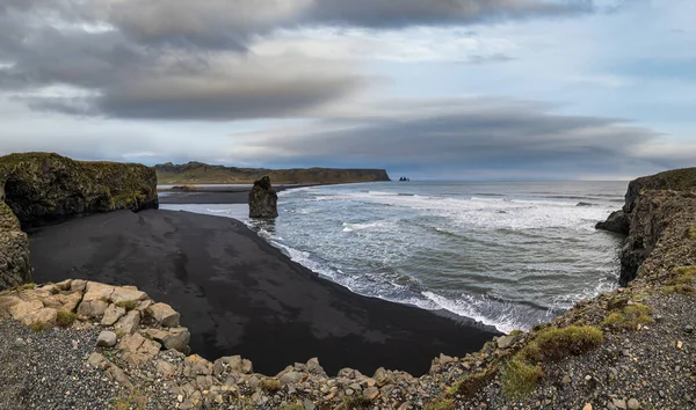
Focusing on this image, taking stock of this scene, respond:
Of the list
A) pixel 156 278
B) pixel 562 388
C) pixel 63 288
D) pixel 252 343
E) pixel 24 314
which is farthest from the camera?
pixel 156 278

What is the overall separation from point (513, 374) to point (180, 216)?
3719 centimetres

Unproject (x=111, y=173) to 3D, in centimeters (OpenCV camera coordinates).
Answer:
(-2486, -336, 3784)

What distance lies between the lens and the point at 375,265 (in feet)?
72.9

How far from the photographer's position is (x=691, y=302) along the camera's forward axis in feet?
25.3

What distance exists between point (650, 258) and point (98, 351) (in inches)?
672

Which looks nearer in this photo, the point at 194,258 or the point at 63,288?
the point at 63,288

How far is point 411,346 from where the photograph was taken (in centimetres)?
1223

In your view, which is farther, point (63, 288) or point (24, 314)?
point (63, 288)

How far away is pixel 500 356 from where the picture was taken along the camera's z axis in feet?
24.5

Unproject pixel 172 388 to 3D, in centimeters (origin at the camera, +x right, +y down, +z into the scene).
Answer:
(-346, 362, 707)

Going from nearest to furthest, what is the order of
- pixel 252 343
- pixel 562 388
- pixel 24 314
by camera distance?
pixel 562 388 < pixel 24 314 < pixel 252 343

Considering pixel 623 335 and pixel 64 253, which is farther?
pixel 64 253

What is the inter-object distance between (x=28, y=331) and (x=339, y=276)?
45.8 ft

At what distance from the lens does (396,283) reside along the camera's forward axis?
18.8 metres

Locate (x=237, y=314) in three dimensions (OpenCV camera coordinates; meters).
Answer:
(-4.40, 4.36, 14.28)

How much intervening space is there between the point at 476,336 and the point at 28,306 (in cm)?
1304

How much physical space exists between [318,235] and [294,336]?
20438 millimetres

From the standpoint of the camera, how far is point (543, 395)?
6035 millimetres

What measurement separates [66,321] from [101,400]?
2.64 meters

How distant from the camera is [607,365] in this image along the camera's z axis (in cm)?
623

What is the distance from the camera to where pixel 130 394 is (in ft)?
22.1

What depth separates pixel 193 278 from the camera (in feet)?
58.7
